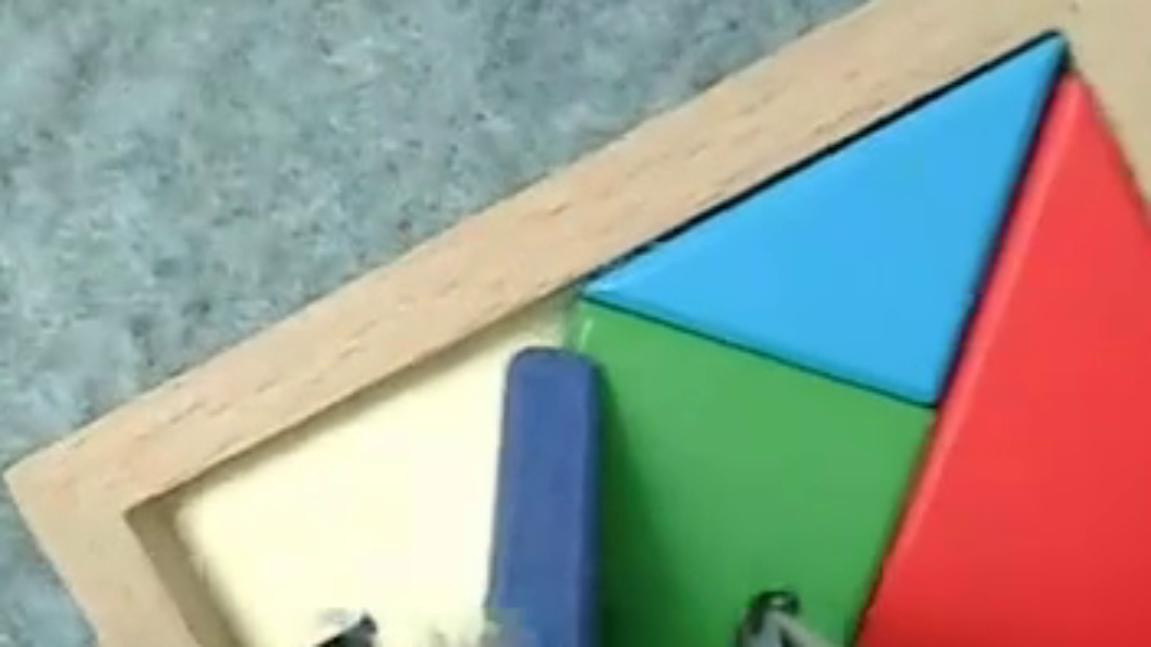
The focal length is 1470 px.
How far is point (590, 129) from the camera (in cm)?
14.6
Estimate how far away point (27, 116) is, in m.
0.15
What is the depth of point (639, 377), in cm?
14.1
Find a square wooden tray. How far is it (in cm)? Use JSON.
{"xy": [403, 305], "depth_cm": 14.3}
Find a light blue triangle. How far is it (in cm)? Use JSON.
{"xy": [858, 243], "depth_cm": 13.5}
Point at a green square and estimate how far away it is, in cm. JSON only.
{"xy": [743, 501], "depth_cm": 14.2}
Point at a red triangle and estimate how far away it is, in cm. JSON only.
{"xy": [1119, 583], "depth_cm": 13.9}
